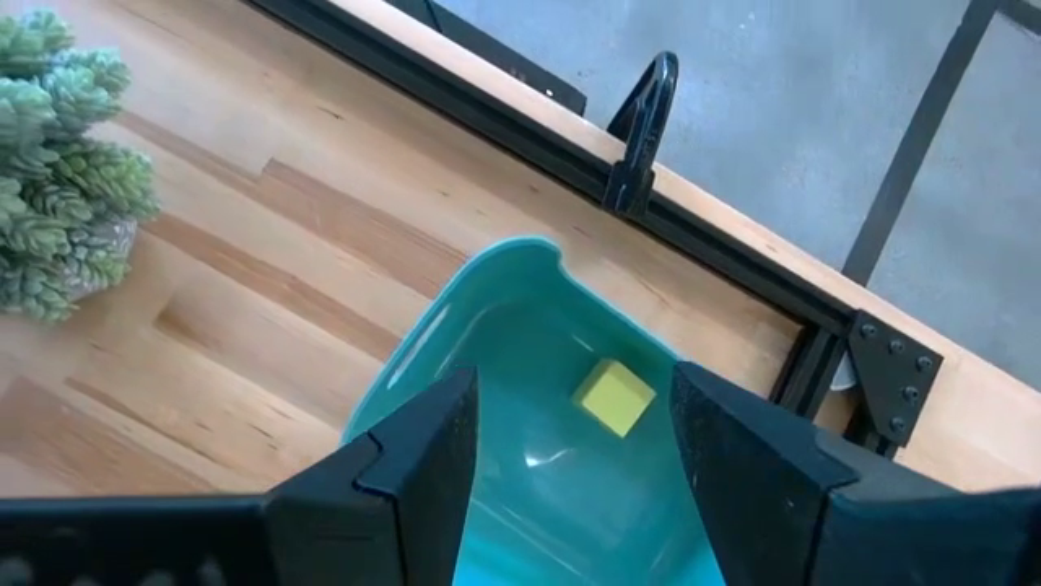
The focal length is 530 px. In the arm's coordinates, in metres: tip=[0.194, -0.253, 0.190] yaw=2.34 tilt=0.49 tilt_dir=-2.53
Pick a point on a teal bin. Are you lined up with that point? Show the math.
Teal bin: at (583, 511)
Going straight down, the gripper lands at: (520, 367)
Gap right in the image ≈ 0.038 m
Gap up in the image ≈ -0.083 m
Image right, in the arm's axes = (cos(yaw), sin(yaw)) = (cos(2.34), sin(2.34)) = (-0.696, 0.718)
Image up, in the arm's axes = (-sin(yaw), cos(yaw)) = (-0.718, -0.696)
Move = gap right × image right + gap up × image up = 0.038 × (-0.696, 0.718) + (-0.083) × (-0.718, -0.696) = (0.033, 0.085) m
New position = tip + move = (0.194, -0.253) + (0.033, 0.085) = (0.227, -0.168) m
Distance to move = √(0.033² + 0.085²) = 0.091 m
Lined up (within 0.02 m)? 0.091 ≥ 0.02, so no
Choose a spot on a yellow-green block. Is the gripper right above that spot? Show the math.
Yellow-green block: at (615, 396)
Going straight down, the gripper lands at: (520, 367)
Gap right in the image ≈ 0.049 m
Gap up in the image ≈ -0.014 m
Image right, in the arm's axes = (cos(yaw), sin(yaw)) = (cos(2.34), sin(2.34)) = (-0.696, 0.718)
Image up, in the arm's axes = (-sin(yaw), cos(yaw)) = (-0.718, -0.696)
Move = gap right × image right + gap up × image up = 0.049 × (-0.696, 0.718) + (-0.014) × (-0.718, -0.696) = (-0.024, 0.045) m
New position = tip + move = (0.194, -0.253) + (-0.024, 0.045) = (0.170, -0.208) m
Distance to move = √((-0.024)² + 0.045²) = 0.051 m
Lined up (within 0.02 m)? 0.051 ≥ 0.02, so no
